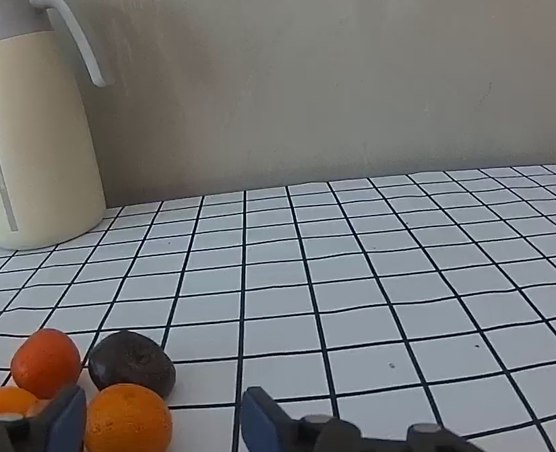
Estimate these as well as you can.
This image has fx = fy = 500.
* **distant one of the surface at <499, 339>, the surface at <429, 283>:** The surface at <429, 283>
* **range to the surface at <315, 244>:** 0.41 m
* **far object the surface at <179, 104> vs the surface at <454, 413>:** The surface at <179, 104>
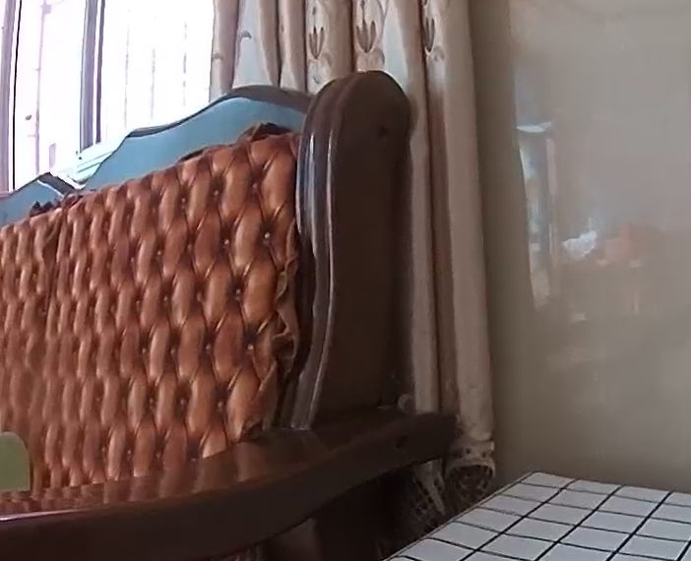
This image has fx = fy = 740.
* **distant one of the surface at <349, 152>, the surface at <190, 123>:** The surface at <190, 123>
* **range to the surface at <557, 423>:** 0.70 m
